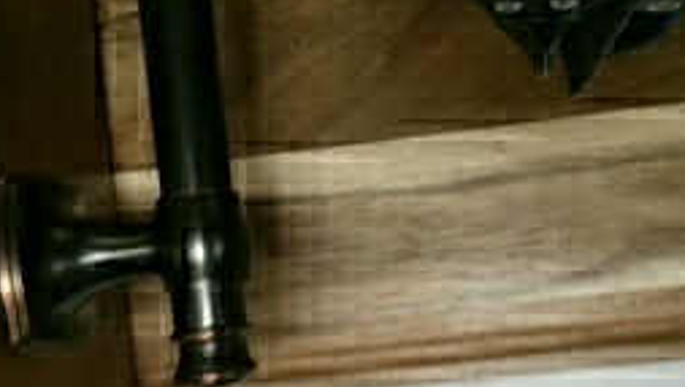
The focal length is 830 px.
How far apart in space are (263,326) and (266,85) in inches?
3.61

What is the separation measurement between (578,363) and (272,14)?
174 millimetres

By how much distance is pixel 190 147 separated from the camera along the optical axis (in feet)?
0.828

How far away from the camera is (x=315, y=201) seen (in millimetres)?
317

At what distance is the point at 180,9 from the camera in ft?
0.845

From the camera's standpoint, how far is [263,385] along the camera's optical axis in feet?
1.032

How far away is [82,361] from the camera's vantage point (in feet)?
0.916

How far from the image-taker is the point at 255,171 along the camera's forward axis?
32.2 cm

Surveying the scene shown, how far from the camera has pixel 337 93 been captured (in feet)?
1.044

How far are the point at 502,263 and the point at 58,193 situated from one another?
0.154 meters

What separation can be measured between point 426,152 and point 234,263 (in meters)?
0.095

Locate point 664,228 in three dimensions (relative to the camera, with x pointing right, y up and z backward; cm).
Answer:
(11.7, -1.3, -29.6)

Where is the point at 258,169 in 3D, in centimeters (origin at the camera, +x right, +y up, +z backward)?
(-3.2, 0.9, -32.1)

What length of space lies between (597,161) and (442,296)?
0.248 ft

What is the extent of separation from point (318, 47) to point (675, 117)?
13.5 centimetres

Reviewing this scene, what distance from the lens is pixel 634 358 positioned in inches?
11.63

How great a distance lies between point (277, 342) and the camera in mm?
317

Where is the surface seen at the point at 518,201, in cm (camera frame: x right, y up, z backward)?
(6.5, -0.3, -30.6)
